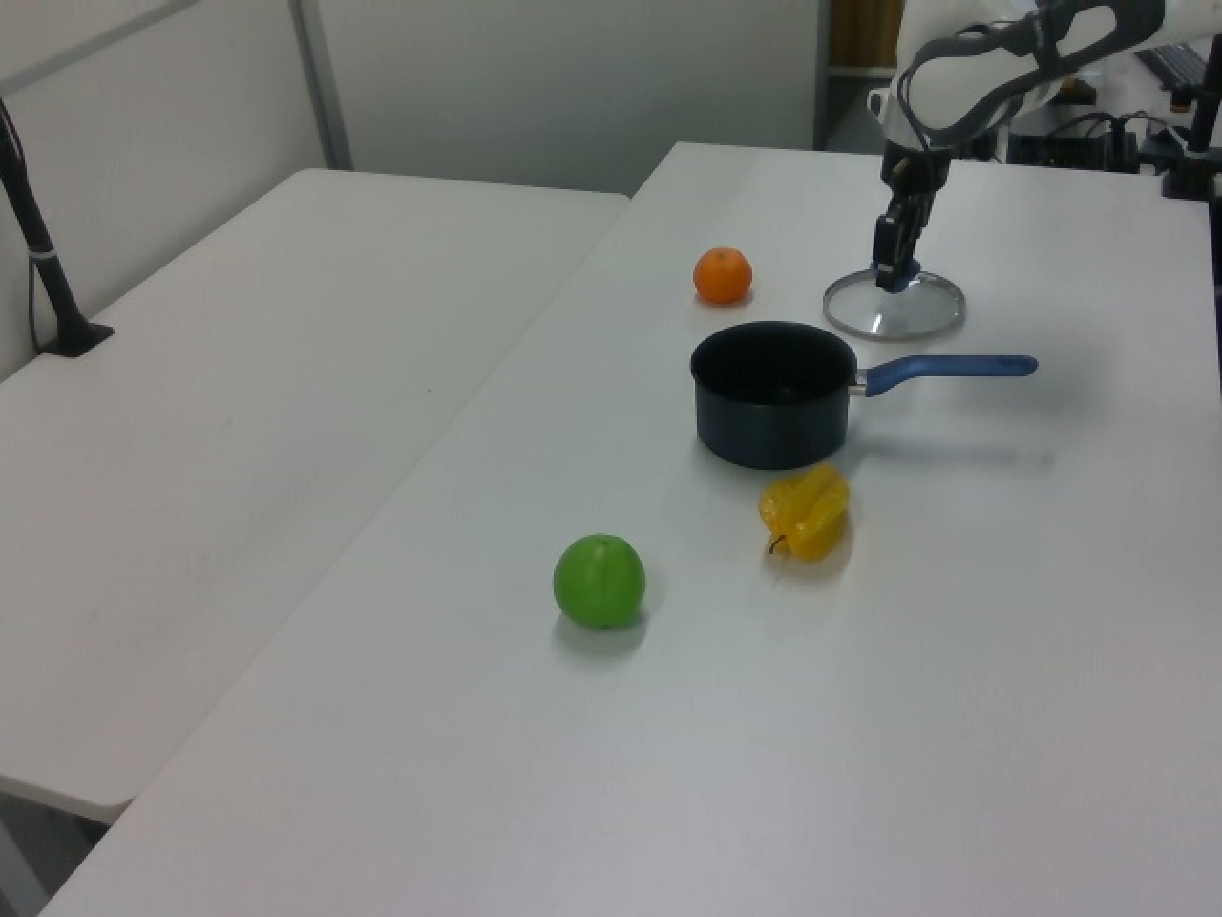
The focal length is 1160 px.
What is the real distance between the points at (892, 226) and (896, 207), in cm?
3.2
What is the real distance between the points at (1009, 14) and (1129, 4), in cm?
19.1
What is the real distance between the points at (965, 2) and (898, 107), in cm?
12.7
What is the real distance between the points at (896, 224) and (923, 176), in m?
0.06
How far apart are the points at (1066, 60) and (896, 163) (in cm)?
28.0
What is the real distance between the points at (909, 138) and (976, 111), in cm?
16.3
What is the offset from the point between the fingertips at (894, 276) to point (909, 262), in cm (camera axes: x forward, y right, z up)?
1.2, 2.2, 1.8
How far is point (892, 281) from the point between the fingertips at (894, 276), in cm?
3.6
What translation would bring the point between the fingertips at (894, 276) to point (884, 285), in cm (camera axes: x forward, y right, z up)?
-3.0, -1.9, -1.6
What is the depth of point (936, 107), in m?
1.12
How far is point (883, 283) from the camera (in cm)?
138.6
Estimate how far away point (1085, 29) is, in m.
1.01
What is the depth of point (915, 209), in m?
1.34
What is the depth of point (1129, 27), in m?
0.99
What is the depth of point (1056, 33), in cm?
103.0
